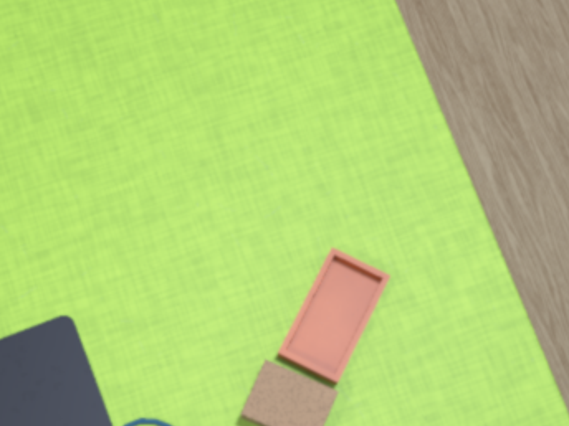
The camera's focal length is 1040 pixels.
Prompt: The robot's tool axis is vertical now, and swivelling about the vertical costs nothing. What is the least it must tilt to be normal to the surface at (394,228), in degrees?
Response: Approximately 0 degrees

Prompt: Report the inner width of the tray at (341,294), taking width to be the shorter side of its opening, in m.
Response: Approximately 0.048 meters

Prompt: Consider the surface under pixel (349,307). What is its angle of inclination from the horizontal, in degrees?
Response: Approximately 0 degrees

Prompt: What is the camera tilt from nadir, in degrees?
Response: Approximately 18 degrees

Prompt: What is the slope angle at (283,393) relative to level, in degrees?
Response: Approximately 0 degrees

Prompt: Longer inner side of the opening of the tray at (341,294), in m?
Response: Approximately 0.098 meters

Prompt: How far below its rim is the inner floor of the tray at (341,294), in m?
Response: Approximately 0.014 meters

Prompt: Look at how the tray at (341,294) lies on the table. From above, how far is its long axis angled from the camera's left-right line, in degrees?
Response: Approximately 63 degrees

